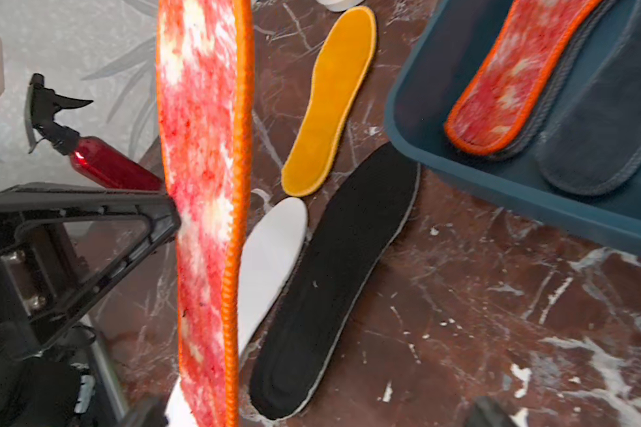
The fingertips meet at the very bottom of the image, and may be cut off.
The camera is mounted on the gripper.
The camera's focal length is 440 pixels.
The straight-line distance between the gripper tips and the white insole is 33.1 centimetres.
